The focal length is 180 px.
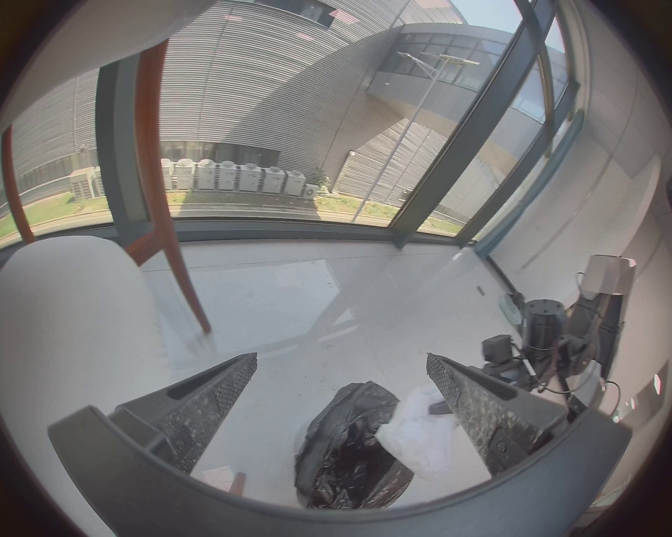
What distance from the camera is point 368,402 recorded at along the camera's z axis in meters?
0.283

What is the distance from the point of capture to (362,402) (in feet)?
0.924

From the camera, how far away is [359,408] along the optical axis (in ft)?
0.879
